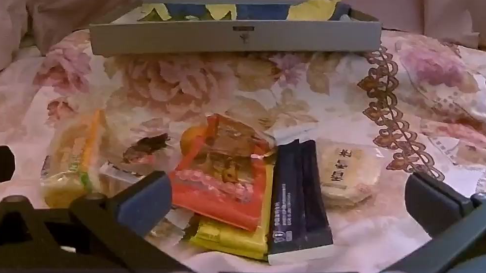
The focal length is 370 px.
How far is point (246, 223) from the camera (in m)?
0.24
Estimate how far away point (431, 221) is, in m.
0.10
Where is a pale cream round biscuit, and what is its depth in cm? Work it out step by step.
Pixel: (346, 171)
Endpoints: (319, 174), (383, 167)
Apparent span = √((383 - 319)² + (174 - 167)²) = 64 px
Real span ≈ 5.7 cm
Depth = focal length × real span / apparent span = 370 × 5.7 / 64 = 33.0 cm
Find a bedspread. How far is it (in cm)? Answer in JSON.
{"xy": [457, 119], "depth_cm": 42.0}
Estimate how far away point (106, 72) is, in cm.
42.7
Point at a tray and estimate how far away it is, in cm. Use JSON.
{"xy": [236, 38], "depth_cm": 39.6}
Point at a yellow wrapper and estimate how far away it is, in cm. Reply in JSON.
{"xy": [226, 240], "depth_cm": 23.0}
